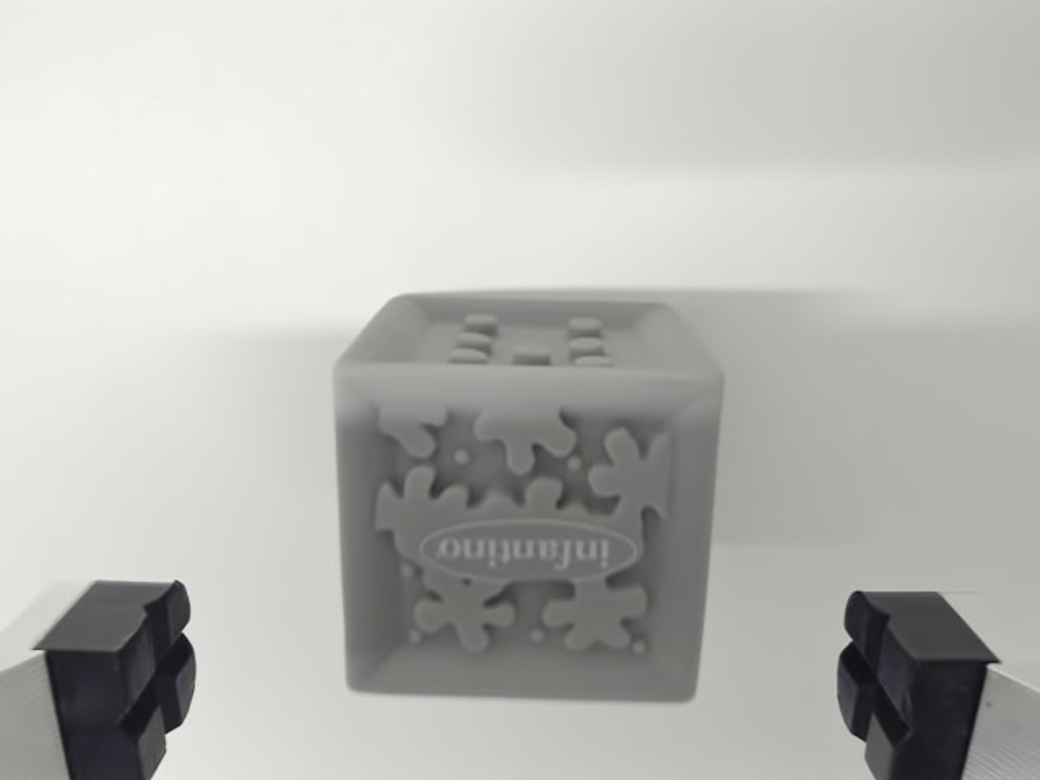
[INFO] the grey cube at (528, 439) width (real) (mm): 54
